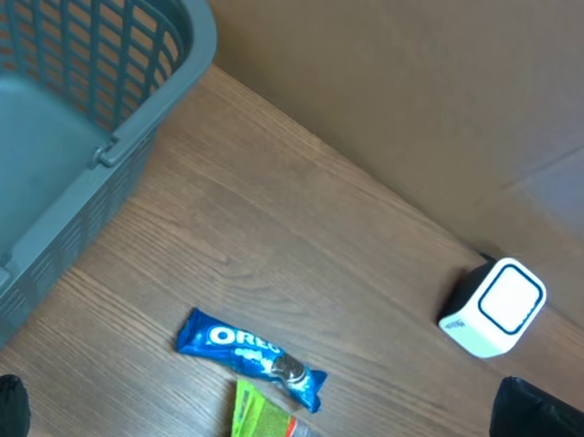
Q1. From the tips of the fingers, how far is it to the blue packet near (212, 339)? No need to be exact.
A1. Approximately 17 inches.

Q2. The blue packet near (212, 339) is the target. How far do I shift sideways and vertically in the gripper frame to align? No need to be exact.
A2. 2 inches to the left, 10 inches down.

